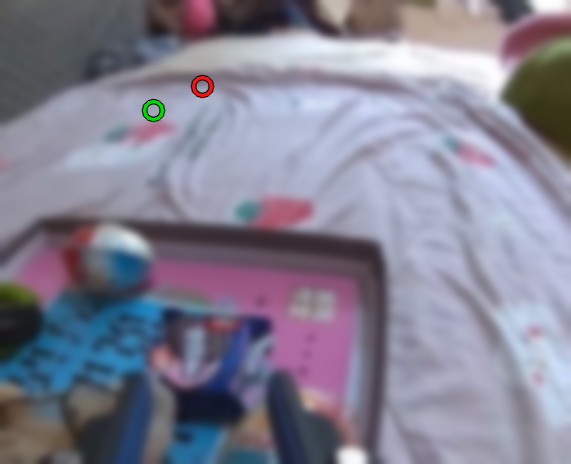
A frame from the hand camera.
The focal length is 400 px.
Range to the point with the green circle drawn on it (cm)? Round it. About 63 cm.
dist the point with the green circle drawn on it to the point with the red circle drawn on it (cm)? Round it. About 15 cm.
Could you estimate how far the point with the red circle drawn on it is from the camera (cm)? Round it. About 75 cm.
